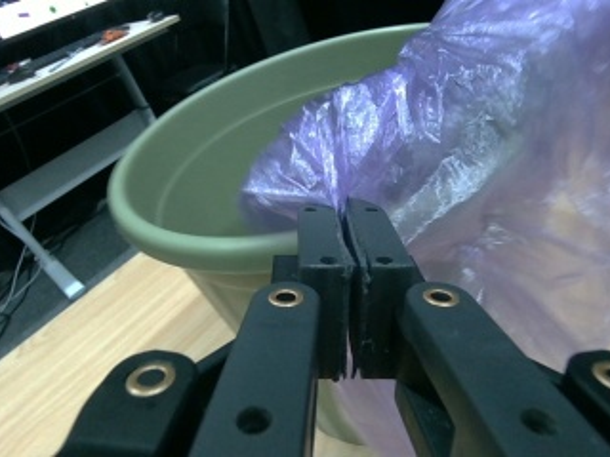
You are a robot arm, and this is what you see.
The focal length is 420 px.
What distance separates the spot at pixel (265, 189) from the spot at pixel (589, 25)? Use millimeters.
114 mm
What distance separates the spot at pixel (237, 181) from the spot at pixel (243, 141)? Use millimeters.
29 mm
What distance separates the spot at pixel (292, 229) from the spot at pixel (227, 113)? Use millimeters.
196 mm
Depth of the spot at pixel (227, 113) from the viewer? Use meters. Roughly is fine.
0.29 m
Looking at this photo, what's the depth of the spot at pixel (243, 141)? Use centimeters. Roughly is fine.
30 cm
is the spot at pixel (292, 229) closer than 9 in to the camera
Yes
